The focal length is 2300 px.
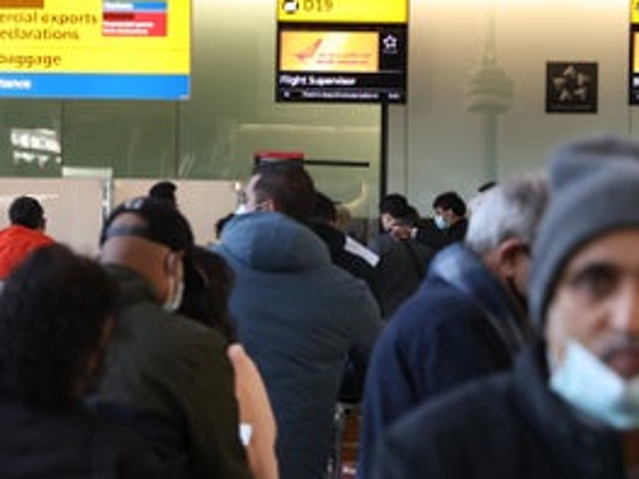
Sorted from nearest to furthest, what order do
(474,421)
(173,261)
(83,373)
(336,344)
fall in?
(474,421), (83,373), (173,261), (336,344)

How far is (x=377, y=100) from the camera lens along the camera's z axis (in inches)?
752

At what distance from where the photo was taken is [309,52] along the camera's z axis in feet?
62.2

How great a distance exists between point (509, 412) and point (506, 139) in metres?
17.7

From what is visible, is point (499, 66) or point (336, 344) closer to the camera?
point (336, 344)

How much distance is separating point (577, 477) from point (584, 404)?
90 millimetres

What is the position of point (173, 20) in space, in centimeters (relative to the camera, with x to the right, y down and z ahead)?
(-120, -181, 1900)

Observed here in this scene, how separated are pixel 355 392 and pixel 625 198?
7.72 metres

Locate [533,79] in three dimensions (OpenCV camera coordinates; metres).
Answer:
(1.88, -1.41, 20.38)

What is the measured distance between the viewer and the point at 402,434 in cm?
282

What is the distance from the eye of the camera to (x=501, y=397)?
9.34 ft

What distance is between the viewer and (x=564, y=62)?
2036 centimetres

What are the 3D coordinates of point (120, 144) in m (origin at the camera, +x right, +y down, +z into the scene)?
(-1.75, -0.83, 20.18)

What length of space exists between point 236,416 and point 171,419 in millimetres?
275

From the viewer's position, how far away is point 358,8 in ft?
62.3

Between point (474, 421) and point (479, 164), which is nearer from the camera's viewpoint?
point (474, 421)

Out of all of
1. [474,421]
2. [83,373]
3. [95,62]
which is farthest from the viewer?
[95,62]

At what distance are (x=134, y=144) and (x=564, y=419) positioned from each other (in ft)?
57.6

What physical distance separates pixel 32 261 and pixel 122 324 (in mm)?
893

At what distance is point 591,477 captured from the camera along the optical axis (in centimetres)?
276

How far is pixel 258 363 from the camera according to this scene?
27.4 ft

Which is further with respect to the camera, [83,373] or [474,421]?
[83,373]

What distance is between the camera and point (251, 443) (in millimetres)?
6421
